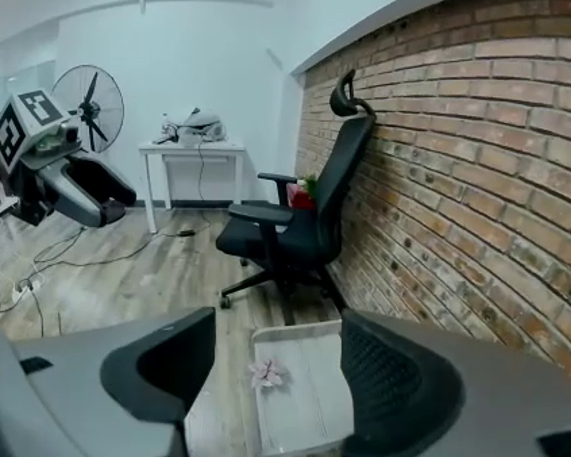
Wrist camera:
[INFO] depth at the spot at [352, 271]: 1.05 m
[INFO] distance from the spot at [352, 271] to the spot at [404, 76]: 0.92 m
[INFO] the spot at [404, 76] distance from lens: 0.61 m
[INFO] lens-to-spot at [238, 141] distance: 1.80 m
[INFO] viewer distance to the spot at [223, 157]: 1.49 m
